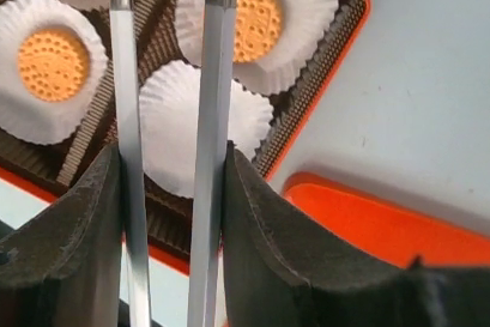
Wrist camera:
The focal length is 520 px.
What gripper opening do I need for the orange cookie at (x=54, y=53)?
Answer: 0.05 meters
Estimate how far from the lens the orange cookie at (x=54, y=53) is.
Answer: 0.33 meters
